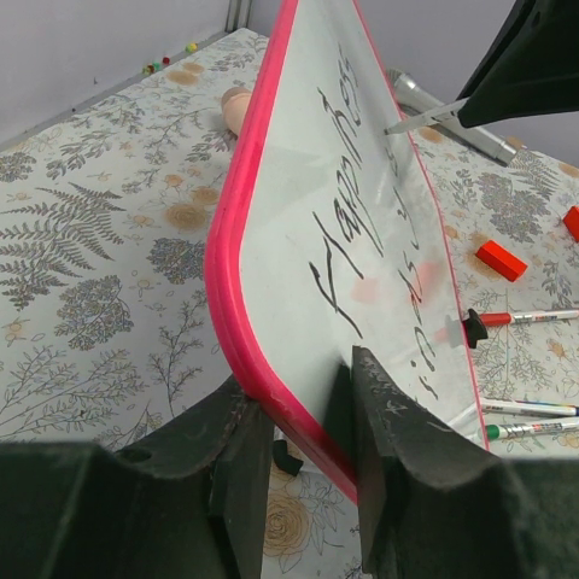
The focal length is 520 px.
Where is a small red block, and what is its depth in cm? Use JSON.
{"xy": [509, 265], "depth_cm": 55.0}
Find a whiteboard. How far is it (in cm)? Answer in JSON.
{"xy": [328, 259], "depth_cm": 16.6}
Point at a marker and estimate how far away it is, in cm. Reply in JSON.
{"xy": [562, 425], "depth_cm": 41.4}
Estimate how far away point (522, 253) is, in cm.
59.9
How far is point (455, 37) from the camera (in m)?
0.799
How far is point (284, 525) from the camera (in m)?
0.307
